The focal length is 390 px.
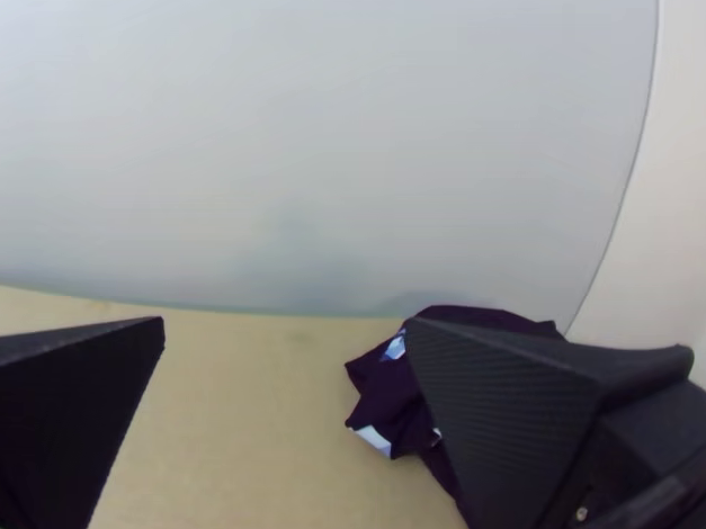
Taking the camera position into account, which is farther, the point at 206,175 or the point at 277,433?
the point at 206,175

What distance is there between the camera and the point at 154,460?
0.323 metres

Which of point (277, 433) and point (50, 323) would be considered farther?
point (50, 323)

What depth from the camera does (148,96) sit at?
0.395 metres

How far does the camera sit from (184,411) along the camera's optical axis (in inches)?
15.14

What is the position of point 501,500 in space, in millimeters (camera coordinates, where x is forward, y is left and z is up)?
(66, -33, -50)

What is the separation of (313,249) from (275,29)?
303 millimetres

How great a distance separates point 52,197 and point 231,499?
0.477 meters

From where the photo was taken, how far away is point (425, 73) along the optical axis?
1.455 feet

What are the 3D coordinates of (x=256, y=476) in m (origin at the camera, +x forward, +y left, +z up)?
(0.336, 0.087, -0.214)

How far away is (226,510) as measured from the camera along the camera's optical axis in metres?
0.298

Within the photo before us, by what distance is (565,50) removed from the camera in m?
0.446

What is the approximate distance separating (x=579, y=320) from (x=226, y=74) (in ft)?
2.744

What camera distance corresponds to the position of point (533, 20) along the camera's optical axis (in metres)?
0.417

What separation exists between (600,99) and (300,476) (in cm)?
67.4

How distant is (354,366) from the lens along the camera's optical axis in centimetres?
45.0

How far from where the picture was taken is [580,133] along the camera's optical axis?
524mm

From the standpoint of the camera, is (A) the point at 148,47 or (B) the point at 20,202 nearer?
(A) the point at 148,47

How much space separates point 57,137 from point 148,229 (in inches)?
7.48

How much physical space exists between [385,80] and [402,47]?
1.89 inches

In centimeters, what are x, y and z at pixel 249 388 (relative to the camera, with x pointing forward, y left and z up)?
(43.1, 11.8, -15.0)
